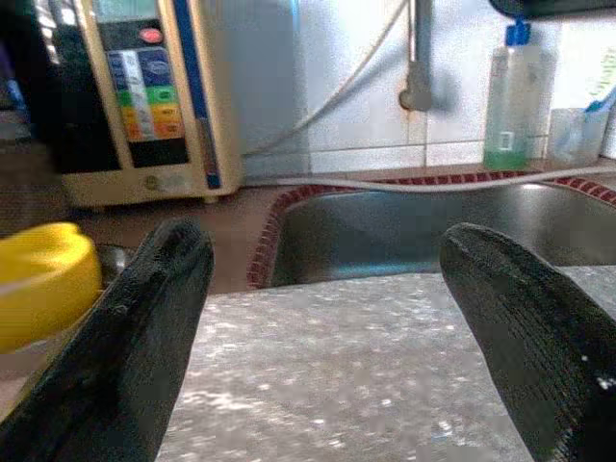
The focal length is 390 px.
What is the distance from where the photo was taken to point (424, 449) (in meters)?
0.15

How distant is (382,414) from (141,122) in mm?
425

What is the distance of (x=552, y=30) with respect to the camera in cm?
56.7

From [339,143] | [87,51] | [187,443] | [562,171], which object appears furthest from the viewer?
[339,143]

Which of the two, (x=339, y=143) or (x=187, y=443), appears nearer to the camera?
(x=187, y=443)

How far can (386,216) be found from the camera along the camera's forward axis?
58.7 centimetres

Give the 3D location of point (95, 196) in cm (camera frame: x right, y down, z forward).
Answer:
(-27.3, -4.3, 49.4)

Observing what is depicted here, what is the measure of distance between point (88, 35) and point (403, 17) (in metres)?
0.41

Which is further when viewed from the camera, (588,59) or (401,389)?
(588,59)

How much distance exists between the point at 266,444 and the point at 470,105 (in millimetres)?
595

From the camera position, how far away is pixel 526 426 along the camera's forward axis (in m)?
0.07

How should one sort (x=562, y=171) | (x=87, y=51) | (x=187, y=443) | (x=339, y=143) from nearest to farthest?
(x=187, y=443), (x=87, y=51), (x=562, y=171), (x=339, y=143)

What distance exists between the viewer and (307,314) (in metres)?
0.22

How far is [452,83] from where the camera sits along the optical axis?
599 mm

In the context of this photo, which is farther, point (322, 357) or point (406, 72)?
point (406, 72)

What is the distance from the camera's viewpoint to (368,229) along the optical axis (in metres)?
0.60

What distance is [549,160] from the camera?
1.957 feet

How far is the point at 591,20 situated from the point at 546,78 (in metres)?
0.09

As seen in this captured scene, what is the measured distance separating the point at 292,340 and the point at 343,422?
0.05 metres

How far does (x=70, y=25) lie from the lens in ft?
1.37

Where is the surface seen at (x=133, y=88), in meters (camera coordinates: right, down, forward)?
(-0.203, -0.162, 0.443)

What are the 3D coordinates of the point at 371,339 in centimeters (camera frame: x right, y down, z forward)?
(3.0, 5.5, 19.9)

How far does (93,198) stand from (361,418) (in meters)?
0.46
